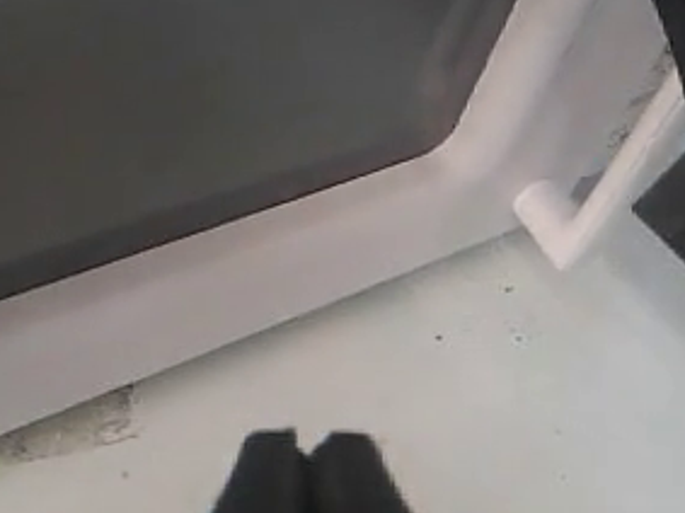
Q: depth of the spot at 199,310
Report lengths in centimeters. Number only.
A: 37.6
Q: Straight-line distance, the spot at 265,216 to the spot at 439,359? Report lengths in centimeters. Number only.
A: 10.7
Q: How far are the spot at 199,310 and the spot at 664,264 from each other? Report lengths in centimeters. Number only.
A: 21.4
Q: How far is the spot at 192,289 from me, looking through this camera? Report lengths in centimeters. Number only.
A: 36.7
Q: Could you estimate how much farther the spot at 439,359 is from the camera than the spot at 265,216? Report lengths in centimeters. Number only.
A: 7.4
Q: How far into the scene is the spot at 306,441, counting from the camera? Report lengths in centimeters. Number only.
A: 40.3
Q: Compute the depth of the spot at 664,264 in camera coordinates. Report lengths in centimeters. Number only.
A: 49.6
